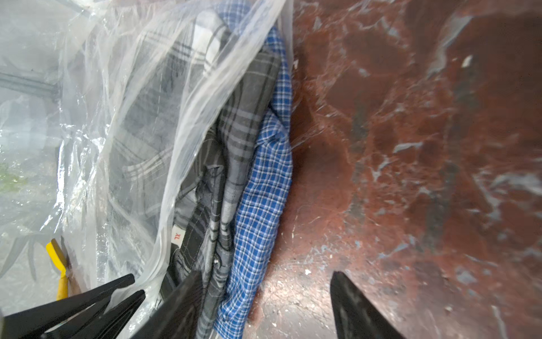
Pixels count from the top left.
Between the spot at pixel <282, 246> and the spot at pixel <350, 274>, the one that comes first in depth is the spot at pixel <350, 274>.
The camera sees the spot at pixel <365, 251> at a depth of 13 centimeters.
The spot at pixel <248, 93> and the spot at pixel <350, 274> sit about 14 centimeters from each other.
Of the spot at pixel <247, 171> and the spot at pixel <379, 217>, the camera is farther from the spot at pixel <247, 171>.
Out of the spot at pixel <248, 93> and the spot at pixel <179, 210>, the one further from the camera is the spot at pixel <179, 210>.
